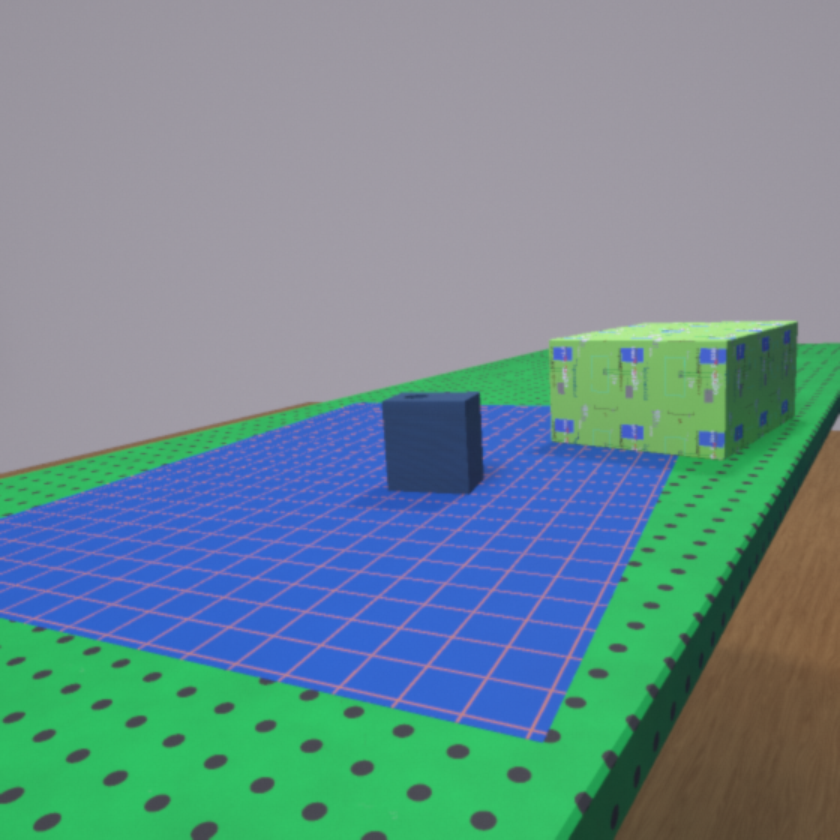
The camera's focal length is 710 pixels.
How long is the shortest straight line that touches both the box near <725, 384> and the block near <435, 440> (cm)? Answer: 13
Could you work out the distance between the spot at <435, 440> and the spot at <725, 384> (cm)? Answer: 22
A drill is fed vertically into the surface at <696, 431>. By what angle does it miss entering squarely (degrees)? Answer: 90
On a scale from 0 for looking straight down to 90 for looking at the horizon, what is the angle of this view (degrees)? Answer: 80
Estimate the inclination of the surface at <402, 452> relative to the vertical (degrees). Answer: 0
